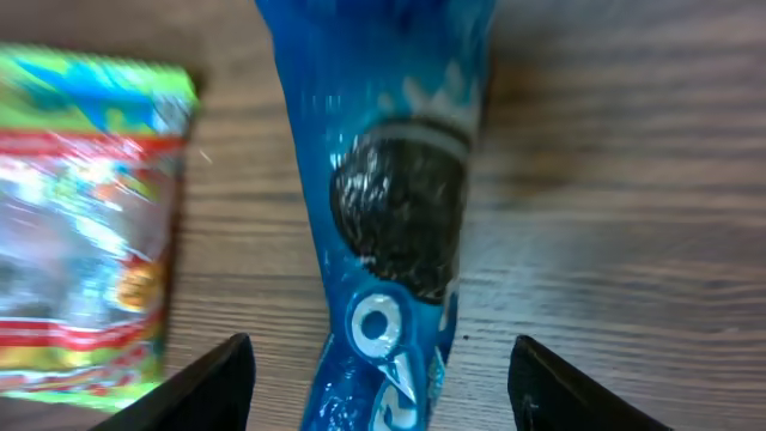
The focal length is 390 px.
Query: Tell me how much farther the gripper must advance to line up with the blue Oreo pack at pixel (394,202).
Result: Estimated 0.6 centimeters.
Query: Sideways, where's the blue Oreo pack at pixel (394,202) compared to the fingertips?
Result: Best guess: 0.3 centimeters to the right.
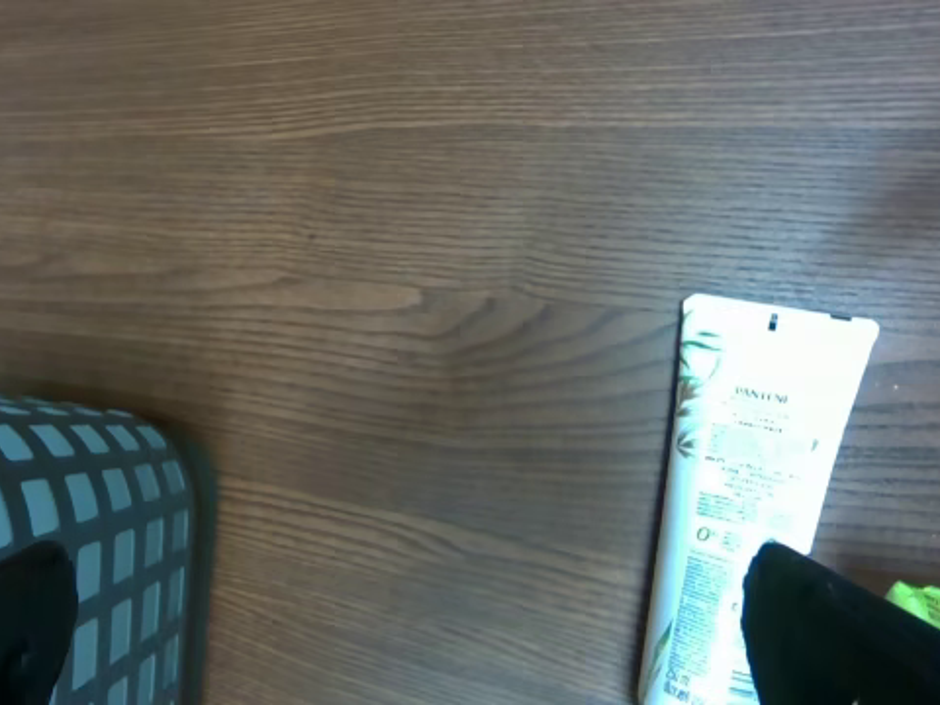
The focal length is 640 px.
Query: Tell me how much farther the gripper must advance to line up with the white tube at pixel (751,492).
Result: Estimated 14.7 centimeters.
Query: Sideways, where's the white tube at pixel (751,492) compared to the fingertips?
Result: Best guess: 15.1 centimeters to the right.
